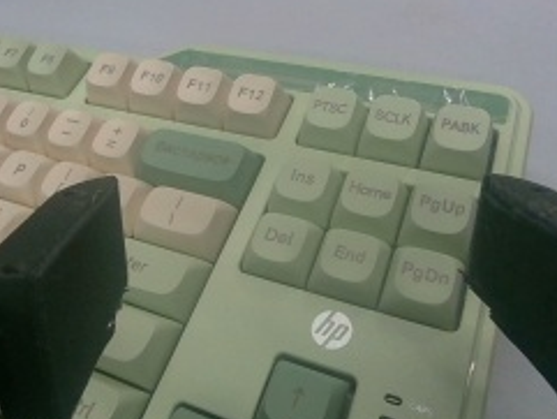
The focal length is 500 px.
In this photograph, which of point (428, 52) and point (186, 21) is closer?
point (428, 52)

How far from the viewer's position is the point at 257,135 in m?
0.161

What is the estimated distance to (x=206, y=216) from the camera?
0.462 feet

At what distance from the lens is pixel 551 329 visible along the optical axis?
0.254ft

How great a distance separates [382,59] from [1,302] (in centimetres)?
19.7

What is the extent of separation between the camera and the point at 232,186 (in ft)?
0.480

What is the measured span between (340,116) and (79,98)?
10.0cm

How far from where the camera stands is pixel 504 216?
0.084 m

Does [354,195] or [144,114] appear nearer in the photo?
[354,195]

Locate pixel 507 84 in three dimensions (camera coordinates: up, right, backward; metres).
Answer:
(0.051, 0.093, -0.206)

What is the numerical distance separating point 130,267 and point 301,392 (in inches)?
2.26

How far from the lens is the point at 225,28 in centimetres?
25.4

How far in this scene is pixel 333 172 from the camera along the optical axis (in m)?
0.142

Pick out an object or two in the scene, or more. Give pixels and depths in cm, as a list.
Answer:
- arrow keys (299, 401): 11.0 cm

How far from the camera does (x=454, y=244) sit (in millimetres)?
128

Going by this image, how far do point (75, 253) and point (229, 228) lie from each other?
0.071m

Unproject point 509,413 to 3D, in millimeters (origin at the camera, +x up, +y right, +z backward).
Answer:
(-54, 61, -134)

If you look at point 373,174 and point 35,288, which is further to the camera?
point 373,174
